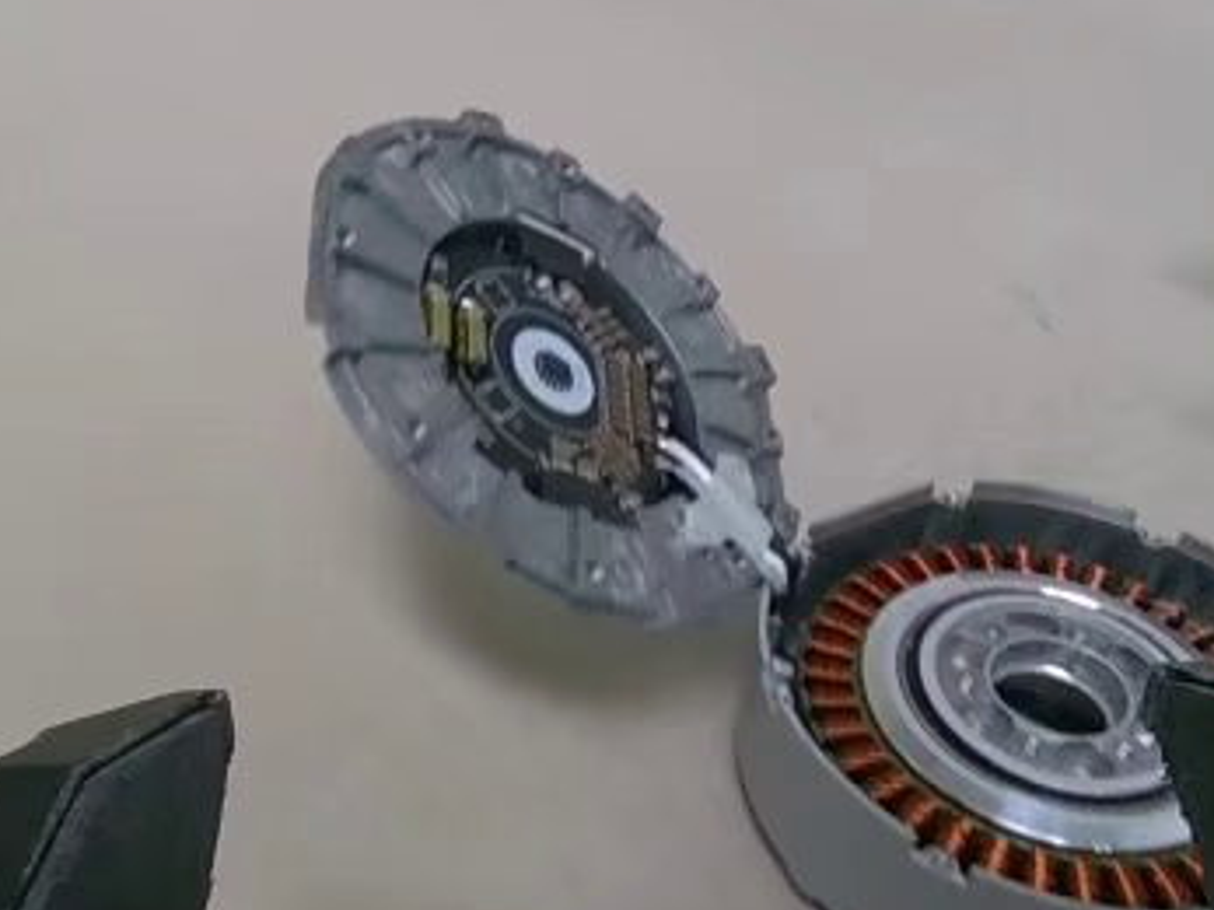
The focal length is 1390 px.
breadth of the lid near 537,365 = 9 centimeters
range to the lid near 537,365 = 20 centimeters
